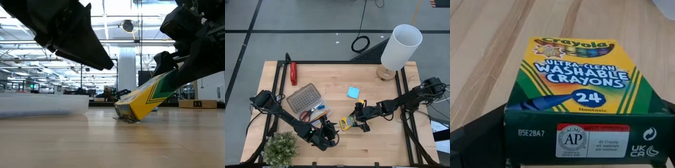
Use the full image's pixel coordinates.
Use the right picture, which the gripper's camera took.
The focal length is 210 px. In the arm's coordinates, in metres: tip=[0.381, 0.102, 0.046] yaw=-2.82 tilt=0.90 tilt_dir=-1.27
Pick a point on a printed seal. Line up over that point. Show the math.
Printed seal: at (572, 139)
Going straight down, the gripper lands at: (585, 107)
Error right in the image ~ -0.007 m
Error up in the image ~ -0.020 m
Image right, in the arm's axes = (cos(yaw), sin(yaw)) = (cos(-2.82), sin(-2.82)) = (-0.949, -0.316)
Image up, in the arm's axes = (-sin(yaw), cos(yaw)) = (0.316, -0.949)
Move = error right * image right + error up * image up = -0.007 * (-0.949, -0.316) + (-0.020) * (0.316, -0.949) = (0.000, 0.021) m
Goal = tip + move = (0.381, 0.102) + (0.000, 0.021) = (0.381, 0.123) m
Length of the move = sqrt(0.000**2 + 0.021**2) = 0.021 m
Lined up before moving (within 0.02 m)? 0.021 >= 0.02, so no
